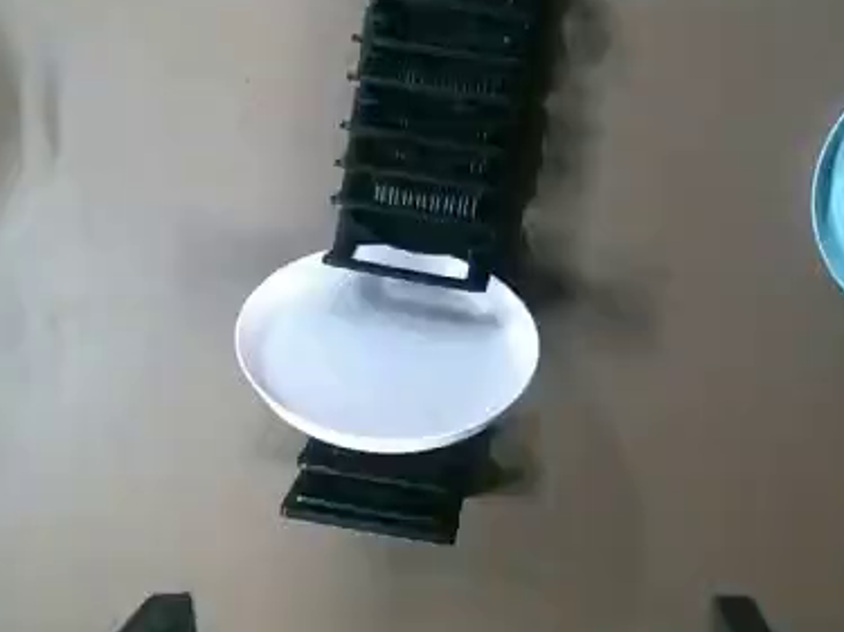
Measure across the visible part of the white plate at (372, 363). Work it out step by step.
Physical size ≈ 17.8 cm
Edge pixels: (237, 338), (529, 379)
Apparent size = sqrt((529 - 237)^2 + (379 - 338)^2) = 295 px
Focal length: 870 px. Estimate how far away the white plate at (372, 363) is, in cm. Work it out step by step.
Depth = focal length * physical size / apparent size = 870 * 17.8 / 295 = 52.5 cm
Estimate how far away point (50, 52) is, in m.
0.608
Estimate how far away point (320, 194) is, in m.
0.619
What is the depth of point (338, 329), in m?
0.569
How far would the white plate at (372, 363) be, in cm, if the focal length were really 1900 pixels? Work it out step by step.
Depth = focal length * physical size / apparent size = 1900 * 17.8 / 295 = 114.6 cm
